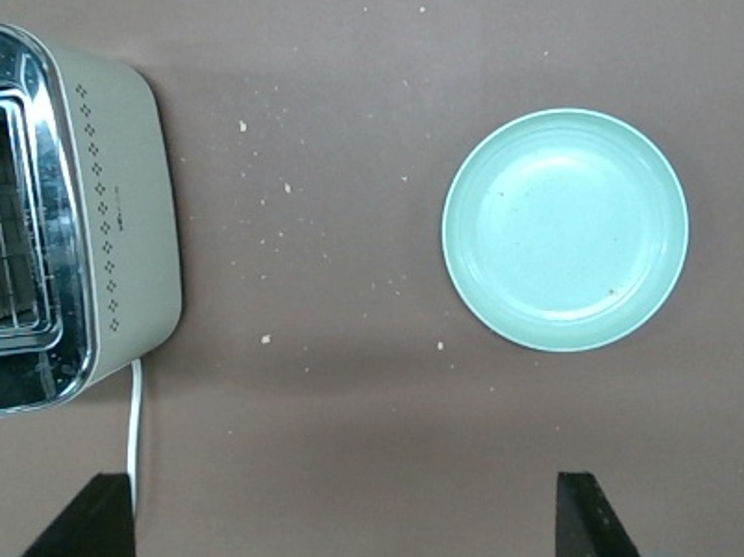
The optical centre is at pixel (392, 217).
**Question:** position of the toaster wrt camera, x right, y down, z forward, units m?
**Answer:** -0.215, -0.053, 0.440

